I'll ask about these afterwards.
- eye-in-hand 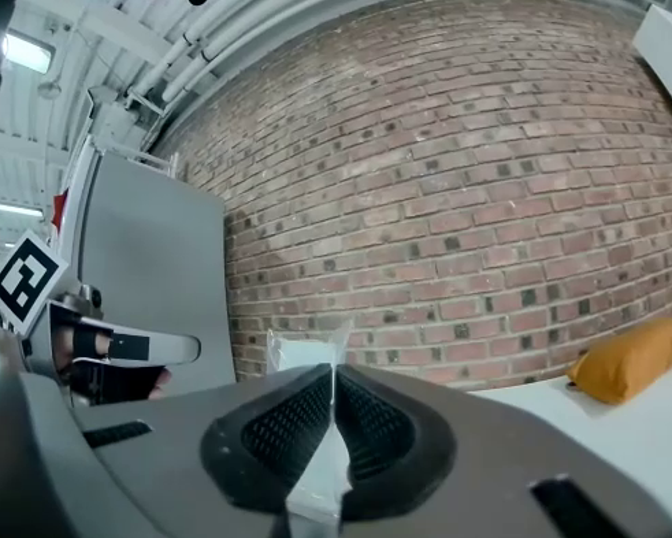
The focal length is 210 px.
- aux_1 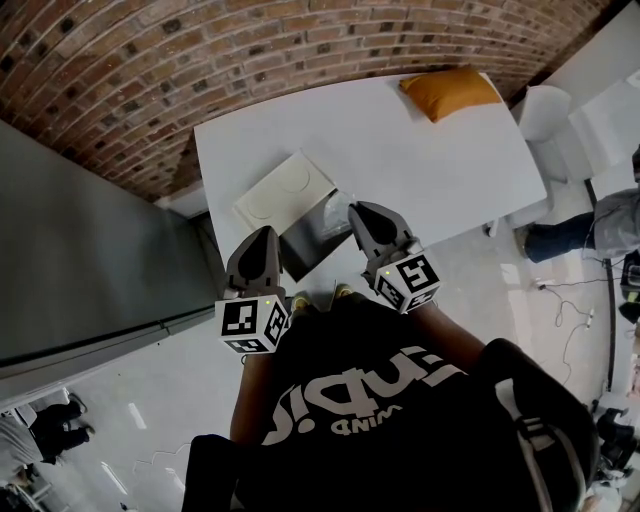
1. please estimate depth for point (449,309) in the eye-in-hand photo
About 50.5 centimeters
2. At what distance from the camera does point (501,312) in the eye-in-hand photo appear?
About 45.0 centimeters
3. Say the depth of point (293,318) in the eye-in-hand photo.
About 69.5 centimeters
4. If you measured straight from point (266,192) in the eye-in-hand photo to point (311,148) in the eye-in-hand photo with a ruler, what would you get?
About 24.9 centimeters
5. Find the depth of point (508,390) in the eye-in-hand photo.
About 40.2 centimeters
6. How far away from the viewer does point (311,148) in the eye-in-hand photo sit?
About 70.7 centimeters
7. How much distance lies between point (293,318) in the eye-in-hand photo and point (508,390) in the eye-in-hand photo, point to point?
About 67.9 centimeters
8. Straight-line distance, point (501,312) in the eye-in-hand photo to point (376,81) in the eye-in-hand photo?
About 88.3 centimeters
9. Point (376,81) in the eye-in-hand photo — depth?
About 61.5 centimeters
